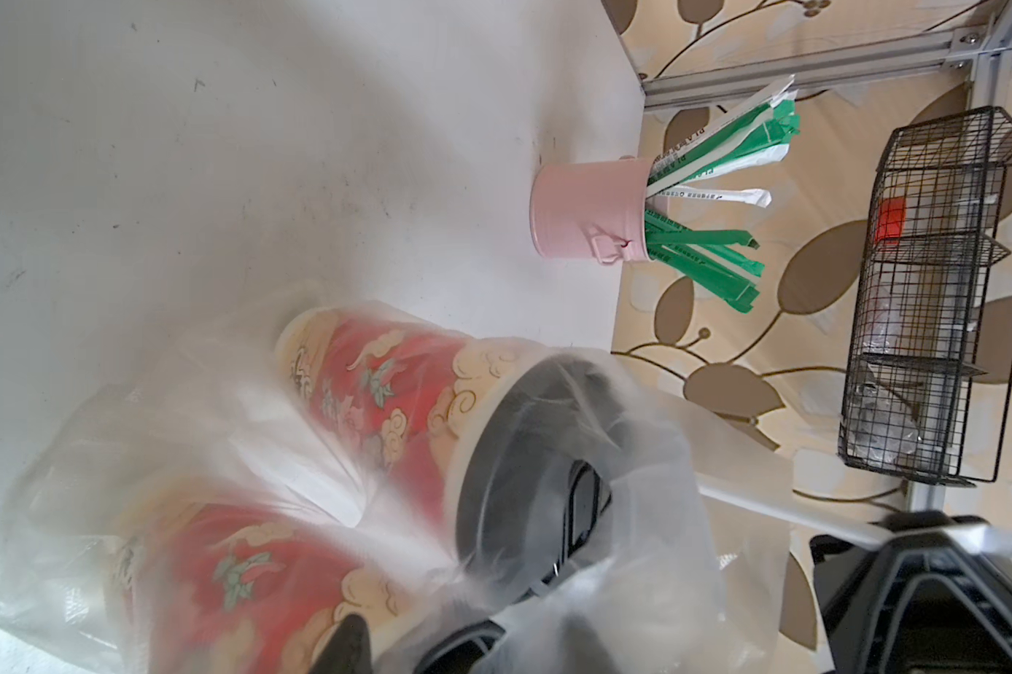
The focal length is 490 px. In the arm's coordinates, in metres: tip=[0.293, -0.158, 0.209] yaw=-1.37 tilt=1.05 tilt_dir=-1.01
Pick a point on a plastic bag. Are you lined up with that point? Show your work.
Plastic bag: at (59, 535)
Going straight down, the gripper lands at: (63, 458)
Offset right in the image ≈ -0.005 m
Offset up in the image ≈ -0.029 m
Image right, in the arm's axes = (cos(yaw), sin(yaw)) = (cos(-1.37), sin(-1.37)) = (0.199, -0.980)
Image up, in the arm's axes = (-sin(yaw), cos(yaw)) = (0.980, 0.199)
Move = offset right × image right + offset up × image up = -0.005 × (0.199, -0.980) + (-0.029) × (0.980, 0.199) = (-0.029, -0.001) m
Goal = tip + move = (0.293, -0.158) + (-0.029, -0.001) = (0.264, -0.159) m
Length of the move = √((-0.029)² + (-0.001)²) = 0.029 m
Lined up (within 0.02 m)? 0.029 ≥ 0.02, so no
